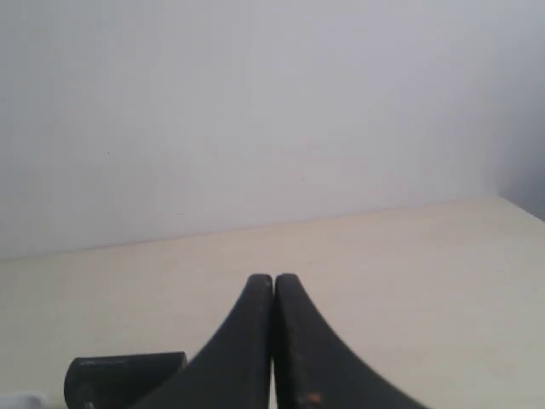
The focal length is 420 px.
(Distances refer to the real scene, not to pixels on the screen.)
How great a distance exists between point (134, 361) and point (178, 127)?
1.157 ft

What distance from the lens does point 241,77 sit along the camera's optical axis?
0.574 m

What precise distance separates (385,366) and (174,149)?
0.399 meters

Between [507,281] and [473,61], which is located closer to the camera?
[507,281]

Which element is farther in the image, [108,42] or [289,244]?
[289,244]

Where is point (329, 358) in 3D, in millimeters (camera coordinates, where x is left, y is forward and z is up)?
(-10, 76, -30)

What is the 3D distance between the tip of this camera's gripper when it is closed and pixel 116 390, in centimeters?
26.2

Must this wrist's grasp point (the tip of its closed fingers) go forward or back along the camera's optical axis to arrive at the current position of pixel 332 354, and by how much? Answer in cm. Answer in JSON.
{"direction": "back", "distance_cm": 4.3}

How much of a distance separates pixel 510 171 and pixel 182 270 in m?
0.532

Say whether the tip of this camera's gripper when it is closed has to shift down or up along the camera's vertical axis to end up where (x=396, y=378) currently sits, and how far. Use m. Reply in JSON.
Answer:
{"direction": "down", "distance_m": 0.136}

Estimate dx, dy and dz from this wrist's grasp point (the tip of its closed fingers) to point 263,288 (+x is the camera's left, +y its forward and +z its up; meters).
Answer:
(0.004, -0.015, 0.009)

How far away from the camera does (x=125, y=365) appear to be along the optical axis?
32.1cm

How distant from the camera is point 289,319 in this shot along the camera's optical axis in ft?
0.296

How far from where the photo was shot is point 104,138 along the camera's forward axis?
59.8 cm

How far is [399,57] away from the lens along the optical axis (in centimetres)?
58.0

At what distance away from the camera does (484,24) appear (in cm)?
57.0

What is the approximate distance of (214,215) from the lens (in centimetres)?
66.8

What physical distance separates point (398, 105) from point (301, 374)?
58.9 centimetres

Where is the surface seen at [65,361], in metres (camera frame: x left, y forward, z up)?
(0.216, 0.445, -0.183)

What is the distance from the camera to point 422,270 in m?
0.526

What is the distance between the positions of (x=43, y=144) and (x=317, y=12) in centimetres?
41.7

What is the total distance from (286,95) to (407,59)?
0.566ft

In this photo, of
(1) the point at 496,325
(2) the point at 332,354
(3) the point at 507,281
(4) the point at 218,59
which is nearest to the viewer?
(2) the point at 332,354

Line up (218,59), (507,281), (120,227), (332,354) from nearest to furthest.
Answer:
1. (332,354)
2. (507,281)
3. (218,59)
4. (120,227)

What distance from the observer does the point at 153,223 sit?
0.665 m

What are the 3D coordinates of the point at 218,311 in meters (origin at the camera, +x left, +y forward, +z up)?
(0.062, 0.495, -0.145)

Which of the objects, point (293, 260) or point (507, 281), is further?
point (293, 260)
